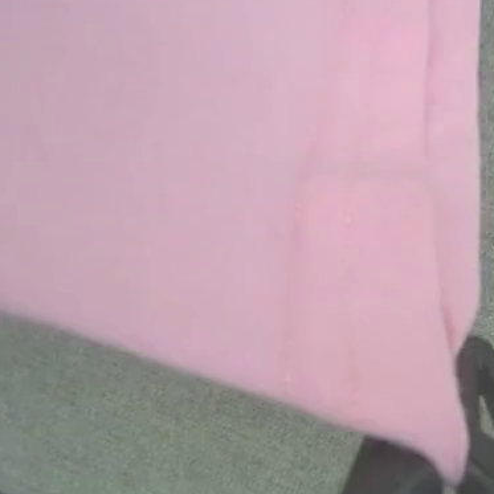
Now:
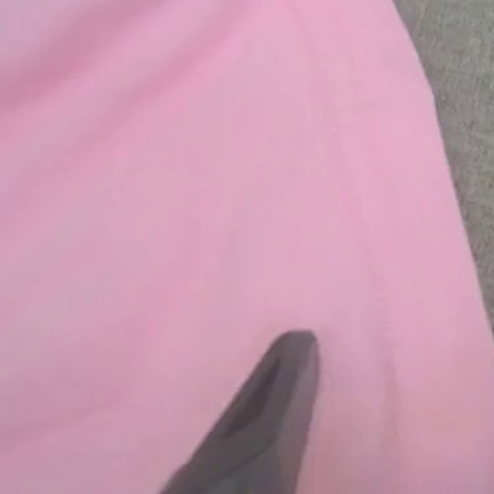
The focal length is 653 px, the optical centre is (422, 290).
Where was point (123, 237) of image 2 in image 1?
out of view
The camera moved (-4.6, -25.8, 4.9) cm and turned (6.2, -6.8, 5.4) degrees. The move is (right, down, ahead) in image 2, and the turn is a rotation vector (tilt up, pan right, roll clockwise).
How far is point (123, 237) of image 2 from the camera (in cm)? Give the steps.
Match in image 1: out of view, so can't triangulate
Estimated depth ≈ 12.9 cm
